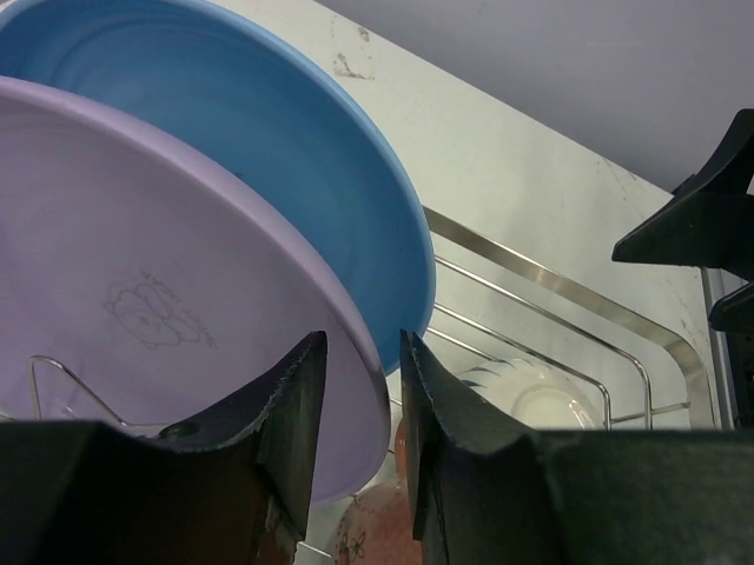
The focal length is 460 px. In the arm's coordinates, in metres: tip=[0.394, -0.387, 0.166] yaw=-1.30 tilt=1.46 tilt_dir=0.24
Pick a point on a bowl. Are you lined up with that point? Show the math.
Bowl: pixel (153, 273)
Spot straight below the gripper: (292, 469)
Error right in the picture ≈ -0.070 m
Error up in the picture ≈ 0.028 m
Picture right, in the arm's axes = (cos(yaw), sin(yaw)) = (cos(-1.30), sin(-1.30)) = (0.267, -0.964)
Picture up, in the arm's axes = (-sin(yaw), cos(yaw)) = (0.964, 0.267)
Move = error right × picture right + error up × picture up = -0.070 × (0.267, -0.964) + 0.028 × (0.964, 0.267) = (0.008, 0.075) m
Target = tip + move = (0.394, -0.387) + (0.008, 0.075) = (0.402, -0.312) m
Distance to move = √(0.008² + 0.075²) = 0.075 m
Lined up (within 0.02 m)? 0.075 ≥ 0.02, so no
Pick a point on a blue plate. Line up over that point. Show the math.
Blue plate: pixel (190, 67)
Spot straight below the gripper: (292, 469)
Error right in the picture ≈ -0.072 m
Error up in the picture ≈ 0.089 m
Picture right, in the arm's axes = (cos(yaw), sin(yaw)) = (cos(-1.30), sin(-1.30)) = (0.267, -0.964)
Picture up, in the arm's axes = (-sin(yaw), cos(yaw)) = (0.964, 0.267)
Move = error right × picture right + error up × picture up = -0.072 × (0.267, -0.964) + 0.089 × (0.964, 0.267) = (0.067, 0.093) m
Target = tip + move = (0.394, -0.387) + (0.067, 0.093) = (0.461, -0.294) m
Distance to move = √(0.067² + 0.093²) = 0.115 m
Lined up to begin with (within 0.02 m)? 0.115 ≥ 0.02, so no
